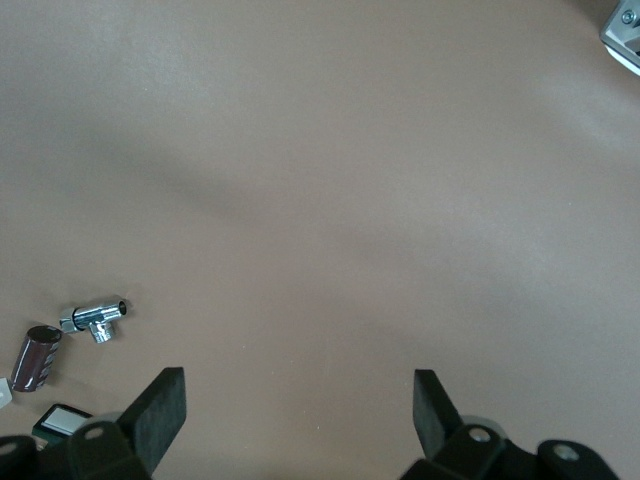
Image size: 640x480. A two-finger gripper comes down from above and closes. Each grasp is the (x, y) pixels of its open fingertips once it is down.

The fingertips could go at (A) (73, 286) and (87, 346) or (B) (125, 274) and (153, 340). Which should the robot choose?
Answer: A

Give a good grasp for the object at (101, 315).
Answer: [[90, 293], [105, 347]]

